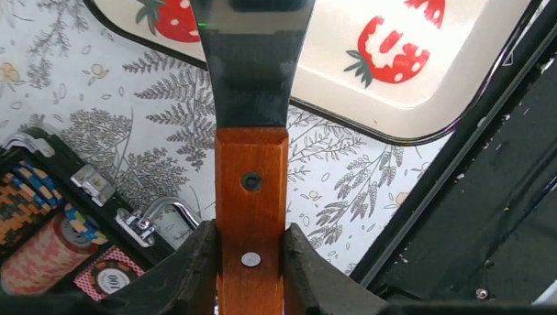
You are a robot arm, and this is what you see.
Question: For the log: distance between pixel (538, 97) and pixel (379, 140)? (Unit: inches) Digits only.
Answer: 4.3

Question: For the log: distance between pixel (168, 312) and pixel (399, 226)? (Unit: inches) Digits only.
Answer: 10.7

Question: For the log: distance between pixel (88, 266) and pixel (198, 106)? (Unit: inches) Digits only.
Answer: 6.1

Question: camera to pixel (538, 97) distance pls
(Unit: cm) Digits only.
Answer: 27.4

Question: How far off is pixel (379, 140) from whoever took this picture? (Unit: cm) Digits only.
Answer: 26.7

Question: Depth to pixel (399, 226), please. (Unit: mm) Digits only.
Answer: 310

